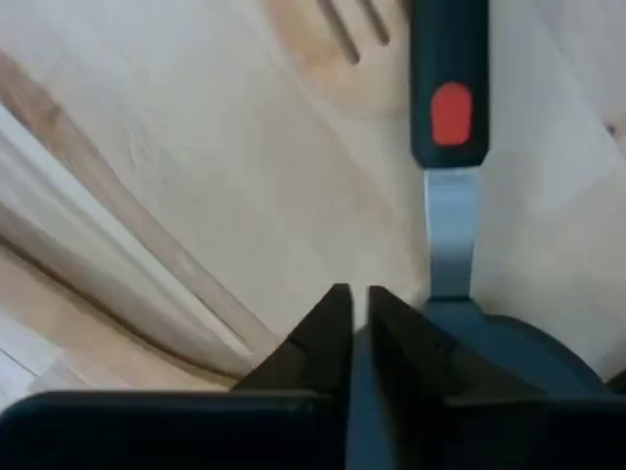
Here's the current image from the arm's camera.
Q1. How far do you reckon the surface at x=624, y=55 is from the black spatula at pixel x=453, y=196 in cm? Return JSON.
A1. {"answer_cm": 9.4}

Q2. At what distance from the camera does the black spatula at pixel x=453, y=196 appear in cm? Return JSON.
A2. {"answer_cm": 15.5}

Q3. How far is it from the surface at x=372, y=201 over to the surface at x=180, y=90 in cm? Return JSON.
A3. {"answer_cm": 8.7}

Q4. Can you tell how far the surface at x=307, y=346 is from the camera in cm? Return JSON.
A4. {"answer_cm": 7.3}

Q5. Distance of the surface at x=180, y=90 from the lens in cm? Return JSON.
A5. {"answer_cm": 16.2}

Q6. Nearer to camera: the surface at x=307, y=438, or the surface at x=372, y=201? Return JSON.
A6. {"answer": "surface at x=307, y=438"}

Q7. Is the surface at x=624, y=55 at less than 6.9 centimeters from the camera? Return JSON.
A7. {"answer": false}

